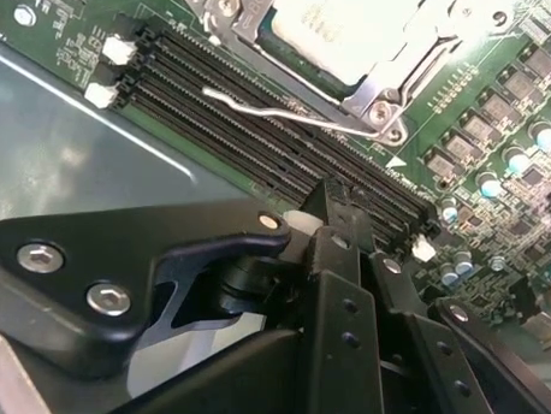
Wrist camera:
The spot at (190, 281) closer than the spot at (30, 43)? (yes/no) yes
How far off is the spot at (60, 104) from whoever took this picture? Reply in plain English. The spot at (60, 104) appears at a camera distance of 20.2 cm.
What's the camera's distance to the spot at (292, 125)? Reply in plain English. The spot at (292, 125) is at a depth of 19.8 cm.
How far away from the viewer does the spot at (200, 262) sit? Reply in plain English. In this image, the depth of the spot at (200, 262) is roughly 9.5 cm.
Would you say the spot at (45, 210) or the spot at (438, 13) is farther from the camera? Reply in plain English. Between the spot at (45, 210) and the spot at (438, 13), the more distant from the lens is the spot at (45, 210).
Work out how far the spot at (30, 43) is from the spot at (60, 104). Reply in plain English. The distance from the spot at (30, 43) to the spot at (60, 104) is 2.6 cm.
